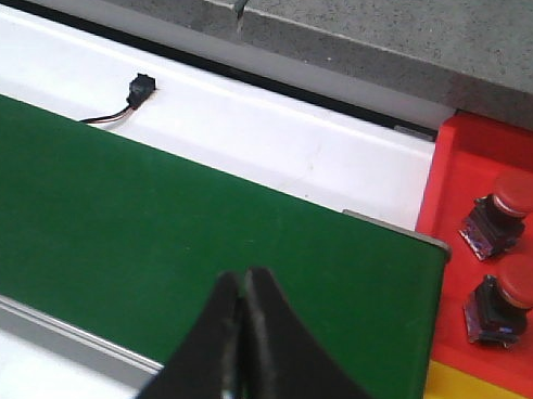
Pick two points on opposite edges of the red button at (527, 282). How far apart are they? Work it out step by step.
Physical size: about 3.3 cm
Opposite edges: (527, 257), (527, 307)
Size in pixels = 307 - 257 = 50 px
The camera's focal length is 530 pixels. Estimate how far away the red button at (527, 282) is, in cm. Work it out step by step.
Distance from the camera = focal length * physical size / size in pixels = 530 * 3.3 / 50 = 35.0 cm
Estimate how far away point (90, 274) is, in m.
0.34
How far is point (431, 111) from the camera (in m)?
0.51
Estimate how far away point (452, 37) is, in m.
0.49
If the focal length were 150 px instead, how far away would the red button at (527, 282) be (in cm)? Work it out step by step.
Distance from the camera = focal length * physical size / size in pixels = 150 * 3.3 / 50 = 9.9 cm
